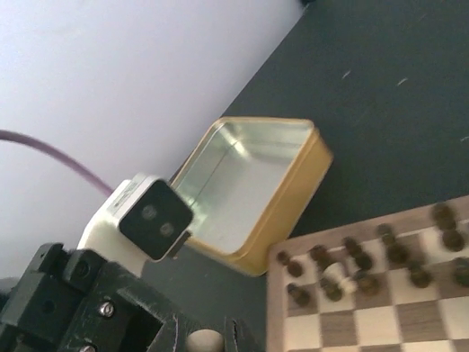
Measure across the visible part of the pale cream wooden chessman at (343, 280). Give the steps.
Physical span ≈ 2.9 cm
Opposite edges: (329, 266), (354, 291)
Span in pixels = √((354 - 329)² + (291 - 266)²) = 35 px
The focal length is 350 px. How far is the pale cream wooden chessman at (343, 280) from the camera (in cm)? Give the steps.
Distance = focal length · physical span / span in pixels = 350 · 2.9 / 35 = 29.0 cm
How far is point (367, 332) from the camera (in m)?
0.279
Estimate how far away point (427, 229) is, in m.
0.291
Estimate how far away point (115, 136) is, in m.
0.630
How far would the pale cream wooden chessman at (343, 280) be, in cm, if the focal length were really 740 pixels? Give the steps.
Distance = focal length · physical span / span in pixels = 740 · 2.9 / 35 = 61.3 cm
